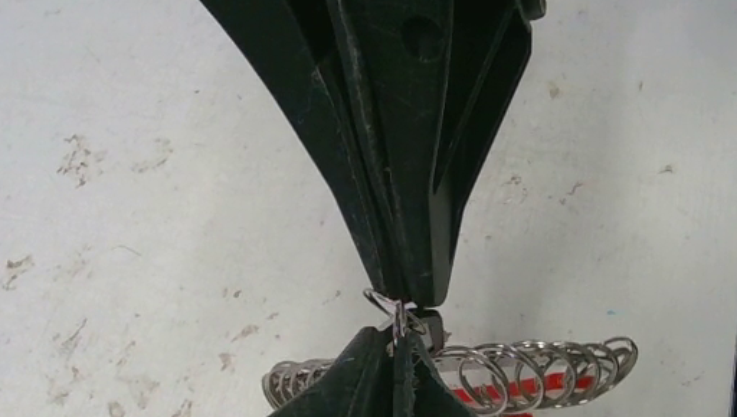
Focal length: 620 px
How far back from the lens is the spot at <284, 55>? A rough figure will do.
Approximately 13 cm.
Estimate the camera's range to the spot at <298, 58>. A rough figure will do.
Approximately 13 cm.
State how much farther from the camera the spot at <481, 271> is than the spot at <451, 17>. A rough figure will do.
Approximately 17 cm.
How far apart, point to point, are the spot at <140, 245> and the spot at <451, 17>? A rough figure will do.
Approximately 26 cm.
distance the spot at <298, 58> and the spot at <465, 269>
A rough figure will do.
Approximately 18 cm.
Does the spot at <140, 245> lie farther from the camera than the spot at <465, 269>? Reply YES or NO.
YES.
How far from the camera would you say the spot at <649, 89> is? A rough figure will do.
Approximately 31 cm.
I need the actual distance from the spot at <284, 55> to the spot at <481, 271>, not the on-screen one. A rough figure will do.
Approximately 18 cm.
